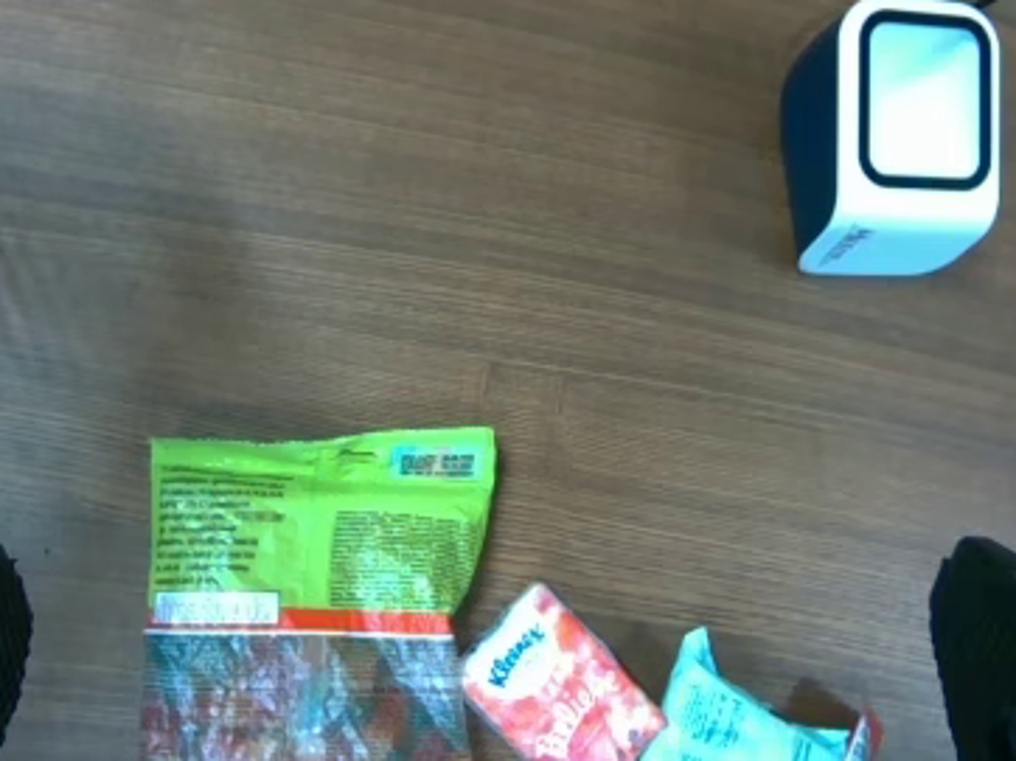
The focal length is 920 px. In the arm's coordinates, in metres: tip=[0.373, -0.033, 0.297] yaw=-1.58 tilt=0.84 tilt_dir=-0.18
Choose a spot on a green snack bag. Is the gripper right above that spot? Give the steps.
Green snack bag: pixel (318, 534)
Going straight down, the gripper lands at: (345, 612)
Error right in the image ≈ -0.012 m
Error up in the image ≈ 0.029 m
Image right, in the arm's axes = (cos(yaw), sin(yaw)) = (cos(-1.58), sin(-1.58)) = (-0.009, -1.000)
Image up, in the arm's axes = (-sin(yaw), cos(yaw)) = (1.000, -0.009)
Move = error right × image right + error up × image up = -0.012 × (-0.009, -1.000) + 0.029 × (1.000, -0.009) = (0.029, 0.012) m
New position = tip + move = (0.373, -0.033) + (0.029, 0.012) = (0.402, -0.021) m
Length of the move = √(0.029² + 0.012²) = 0.031 m
Lined up (within 0.02 m)? 0.031 ≥ 0.02, so no
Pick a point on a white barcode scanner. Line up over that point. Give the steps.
White barcode scanner: pixel (891, 94)
Going straight down, the gripper lands at: (345, 612)
Error right in the image ≈ 0.239 m
Error up in the image ≈ 0.230 m
Image right, in the arm's axes = (cos(yaw), sin(yaw)) = (cos(-1.58), sin(-1.58)) = (-0.009, -1.000)
Image up, in the arm's axes = (-sin(yaw), cos(yaw)) = (1.000, -0.009)
Move = error right × image right + error up × image up = 0.239 × (-0.009, -1.000) + 0.230 × (1.000, -0.009) = (0.228, -0.241) m
New position = tip + move = (0.373, -0.033) + (0.228, -0.241) = (0.601, -0.274) m
Length of the move = √(0.228² + (-0.241)²) = 0.332 m
Lined up already (within 0.02 m)? 0.332 ≥ 0.02, so no
